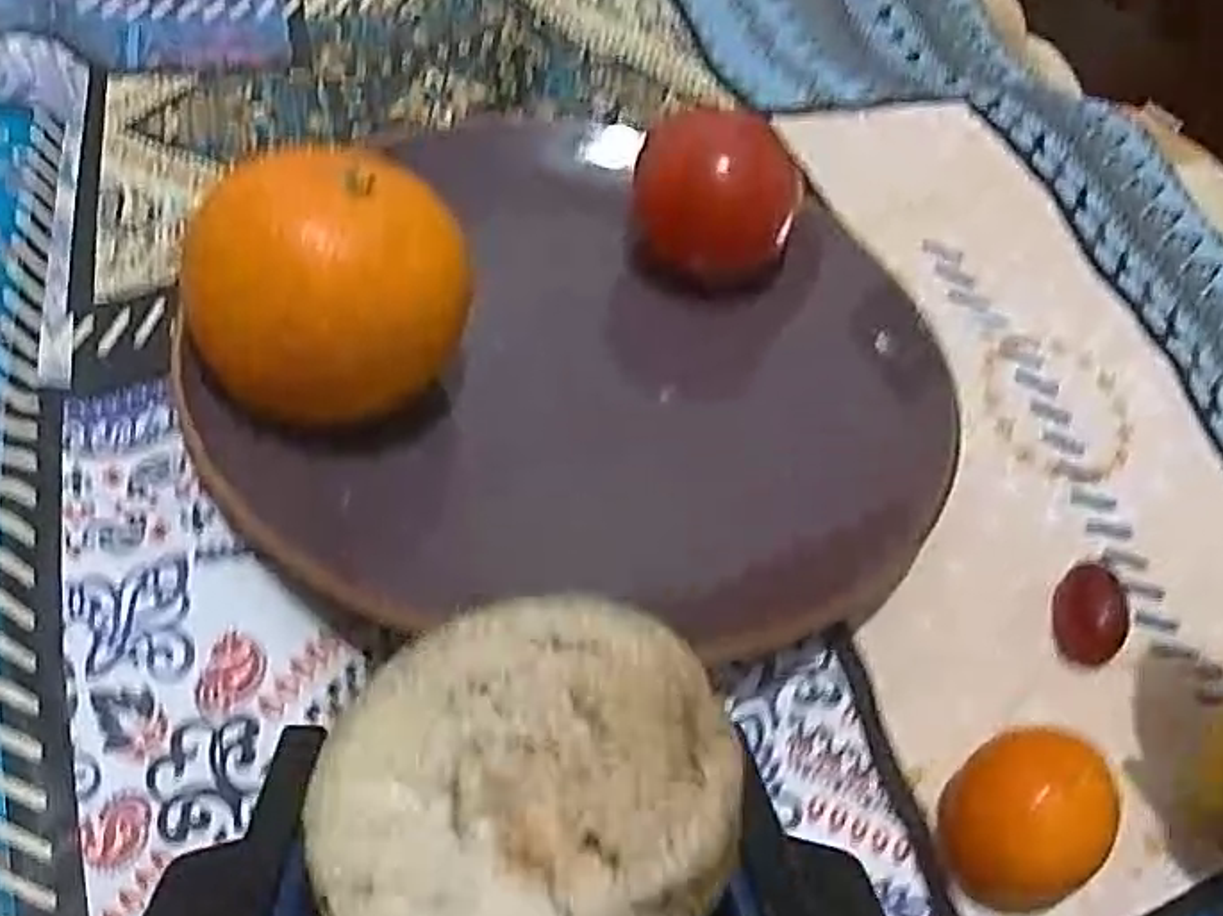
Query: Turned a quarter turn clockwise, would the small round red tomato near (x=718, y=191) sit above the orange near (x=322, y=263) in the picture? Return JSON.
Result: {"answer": "no"}
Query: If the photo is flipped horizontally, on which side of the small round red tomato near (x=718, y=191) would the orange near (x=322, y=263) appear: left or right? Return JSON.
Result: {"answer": "right"}
